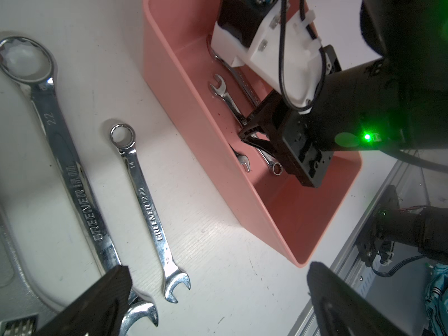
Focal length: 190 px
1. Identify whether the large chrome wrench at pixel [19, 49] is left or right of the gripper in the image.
left
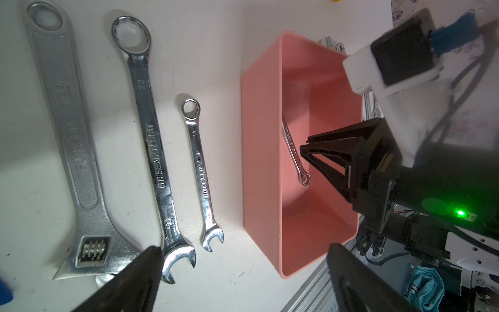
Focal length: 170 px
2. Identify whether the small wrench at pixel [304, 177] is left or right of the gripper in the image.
right
